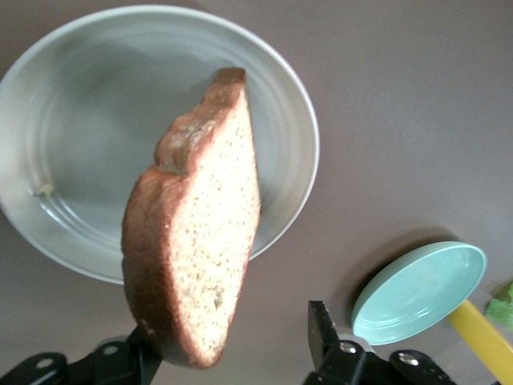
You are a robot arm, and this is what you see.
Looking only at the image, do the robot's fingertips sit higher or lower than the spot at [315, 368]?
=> Higher.
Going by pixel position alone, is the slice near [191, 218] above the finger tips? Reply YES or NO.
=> YES.
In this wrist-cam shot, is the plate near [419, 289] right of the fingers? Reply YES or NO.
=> YES.
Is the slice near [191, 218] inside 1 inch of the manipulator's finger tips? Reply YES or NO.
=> NO.
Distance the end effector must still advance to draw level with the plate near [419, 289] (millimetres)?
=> Approximately 268 millimetres.
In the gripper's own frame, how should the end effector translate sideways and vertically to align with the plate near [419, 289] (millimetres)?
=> Right 238 millimetres, down 94 millimetres.
